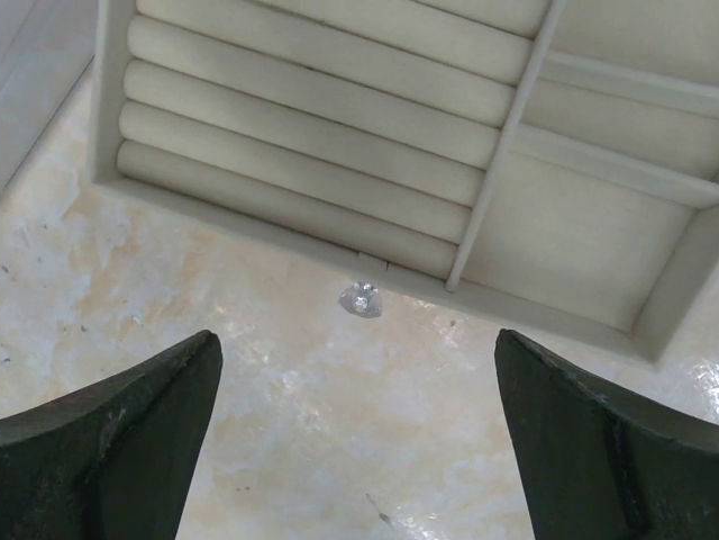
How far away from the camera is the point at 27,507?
0.065 metres

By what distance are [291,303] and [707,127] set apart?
17.8cm

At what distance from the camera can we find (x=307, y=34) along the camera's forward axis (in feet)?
0.554

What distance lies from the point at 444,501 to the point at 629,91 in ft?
0.670

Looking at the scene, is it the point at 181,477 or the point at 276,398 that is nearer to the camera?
the point at 181,477

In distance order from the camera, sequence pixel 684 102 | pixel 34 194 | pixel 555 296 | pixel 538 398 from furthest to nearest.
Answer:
pixel 34 194 > pixel 555 296 > pixel 684 102 > pixel 538 398

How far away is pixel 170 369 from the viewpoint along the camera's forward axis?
111mm

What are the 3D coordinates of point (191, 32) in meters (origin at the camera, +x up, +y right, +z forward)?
(0.086, -0.061, 0.176)

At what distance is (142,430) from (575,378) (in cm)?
9.0

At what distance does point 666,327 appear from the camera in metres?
0.177

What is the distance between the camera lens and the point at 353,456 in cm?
24.6

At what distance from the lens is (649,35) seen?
16.3 centimetres

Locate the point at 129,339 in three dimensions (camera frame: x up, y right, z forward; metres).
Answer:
(-0.034, -0.114, 0.241)

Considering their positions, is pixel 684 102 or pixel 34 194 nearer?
pixel 684 102

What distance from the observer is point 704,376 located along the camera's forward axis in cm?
20.6

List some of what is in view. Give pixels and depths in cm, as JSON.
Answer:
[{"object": "beige jewelry tray", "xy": [669, 304], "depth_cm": 17.9}]

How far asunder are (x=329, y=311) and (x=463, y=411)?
0.260 feet

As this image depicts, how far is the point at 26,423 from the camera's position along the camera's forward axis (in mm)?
78
